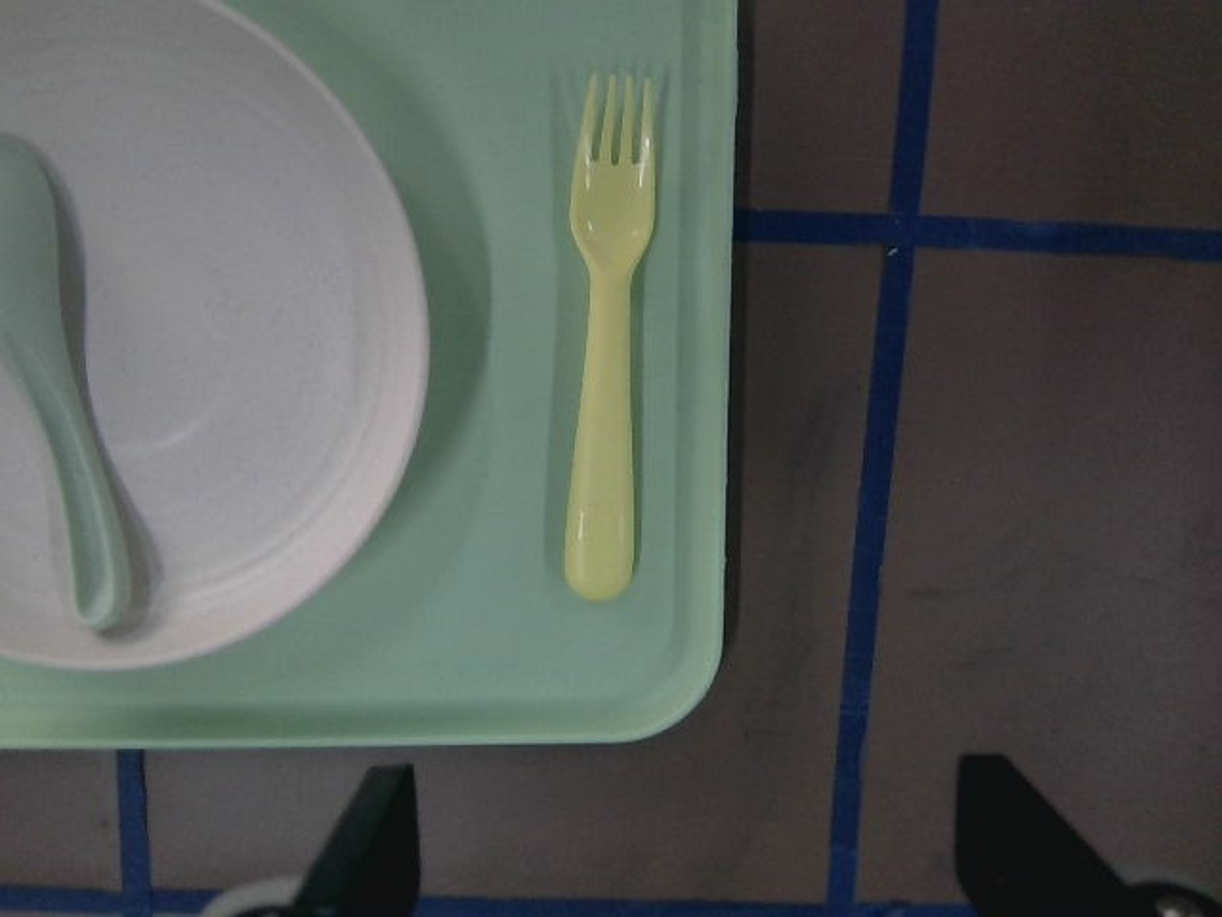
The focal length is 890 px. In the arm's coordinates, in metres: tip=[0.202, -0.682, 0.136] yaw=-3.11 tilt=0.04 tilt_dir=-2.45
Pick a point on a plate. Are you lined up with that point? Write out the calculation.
Plate: pixel (243, 287)
Where the gripper would land: (641, 607)
Offset right in the image ≈ -0.119 m
Offset up in the image ≈ 0.104 m
Image right, in the arm's axes = (cos(yaw), sin(yaw)) = (cos(-3.11), sin(-3.11)) = (-1.000, -0.032)
Image up, in the arm's axes = (-sin(yaw), cos(yaw)) = (0.032, -1.000)
Move = offset right × image right + offset up × image up = -0.119 × (-1.000, -0.032) + 0.104 × (0.032, -1.000) = (0.122, -0.100) m
Goal = tip + move = (0.202, -0.682) + (0.122, -0.100) = (0.324, -0.782) m
Length of the move = √(0.122² + (-0.100)²) = 0.158 m
Lined up (within 0.02 m)? 0.158 ≥ 0.02, so no
